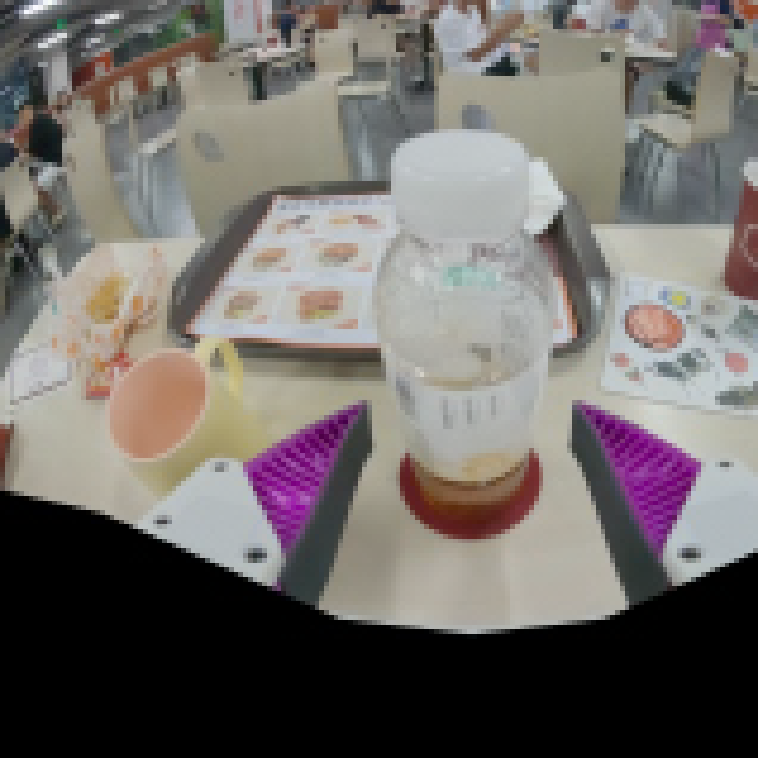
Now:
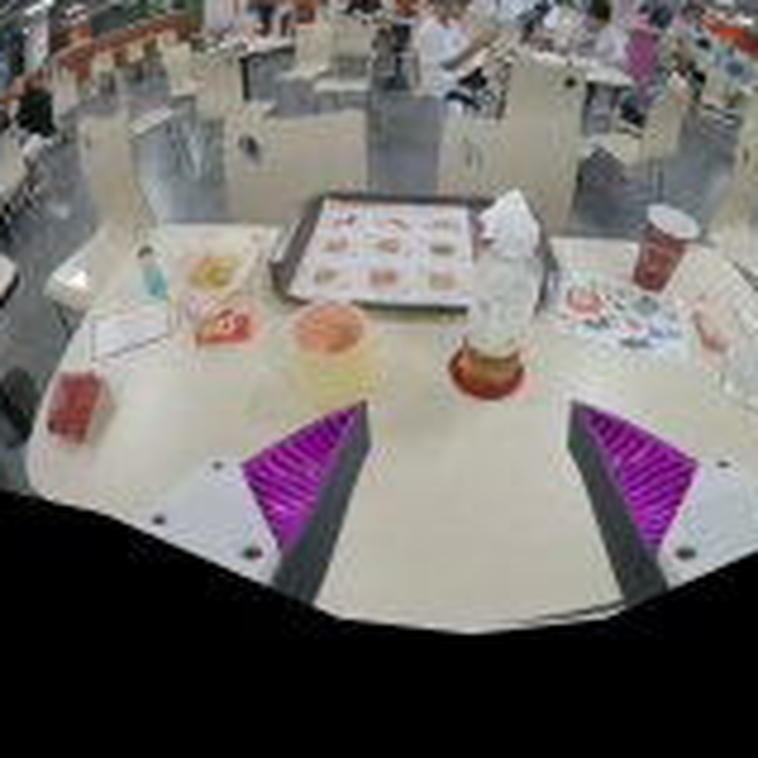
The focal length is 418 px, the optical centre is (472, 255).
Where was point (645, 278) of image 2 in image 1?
[744, 280]
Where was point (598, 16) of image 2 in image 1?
out of view
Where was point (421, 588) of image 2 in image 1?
out of view
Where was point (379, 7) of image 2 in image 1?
[401, 10]
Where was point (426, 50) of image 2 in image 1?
[447, 40]
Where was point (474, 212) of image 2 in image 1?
hidden
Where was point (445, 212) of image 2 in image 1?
hidden
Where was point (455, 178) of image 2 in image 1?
hidden
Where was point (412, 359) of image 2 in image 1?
hidden
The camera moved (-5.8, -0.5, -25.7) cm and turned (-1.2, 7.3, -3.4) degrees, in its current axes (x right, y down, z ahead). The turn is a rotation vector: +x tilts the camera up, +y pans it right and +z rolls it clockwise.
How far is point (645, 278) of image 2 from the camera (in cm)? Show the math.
Match in image 1: (744, 280)
Lens distortion: too large to triangulate
Estimated depth ~ 64.9 cm
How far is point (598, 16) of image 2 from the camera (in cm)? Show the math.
Match in image 1: out of view, so can't triangulate
Estimated depth ~ 239.1 cm
